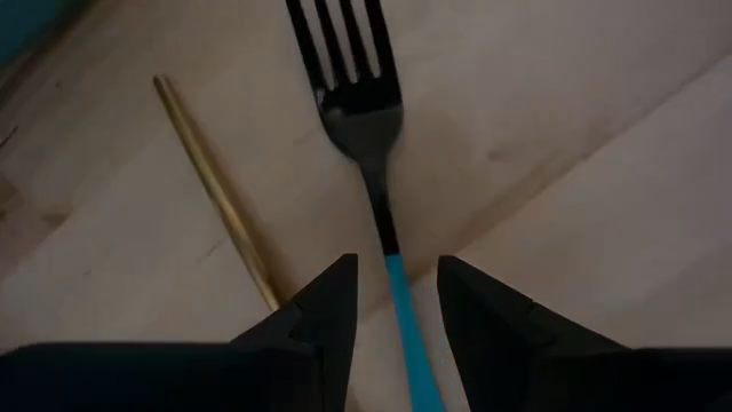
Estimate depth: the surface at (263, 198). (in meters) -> About 0.122 meters
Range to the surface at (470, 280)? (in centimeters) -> About 8.5 centimeters
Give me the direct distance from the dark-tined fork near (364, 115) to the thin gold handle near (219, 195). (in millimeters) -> About 55 millimeters
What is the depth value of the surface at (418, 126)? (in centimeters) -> About 11.5 centimeters
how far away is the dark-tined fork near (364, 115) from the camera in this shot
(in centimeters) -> About 11.4 centimeters
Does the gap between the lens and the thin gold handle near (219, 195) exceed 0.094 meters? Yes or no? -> Yes
